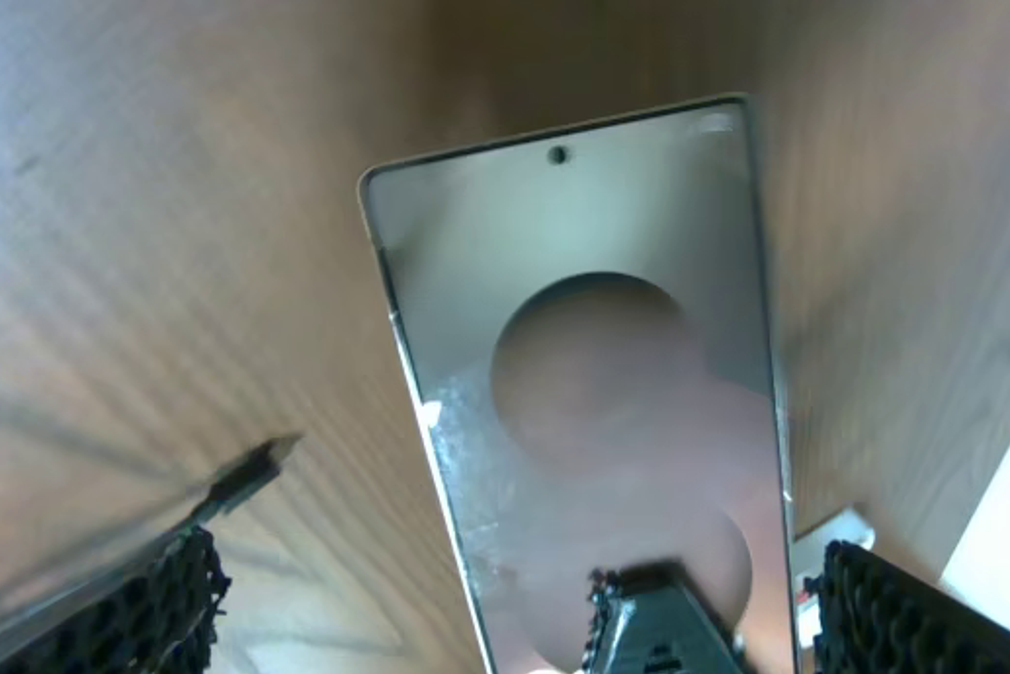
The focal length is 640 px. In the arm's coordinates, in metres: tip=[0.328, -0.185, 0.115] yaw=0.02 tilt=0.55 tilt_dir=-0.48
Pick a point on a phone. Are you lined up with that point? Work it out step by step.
Phone: pixel (571, 247)
Going straight down, the gripper lands at: (421, 390)
Offset right in the image ≈ 0.032 m
Offset up in the image ≈ 0.023 m
Image right, in the arm's axes = (cos(yaw), sin(yaw)) = (cos(0.02), sin(0.02)) = (1.000, 0.020)
Image up, in the arm's axes = (-sin(yaw), cos(yaw)) = (-0.020, 1.000)
Move = offset right × image right + offset up × image up = 0.032 × (1.000, 0.020) + 0.023 × (-0.020, 1.000) = (0.032, 0.024) m
Target = tip + move = (0.328, -0.185) + (0.032, 0.024) = (0.360, -0.161) m
Distance to move = √(0.032² + 0.024²) = 0.040 m
Lined up (within 0.02 m)? 0.040 ≥ 0.02, so no
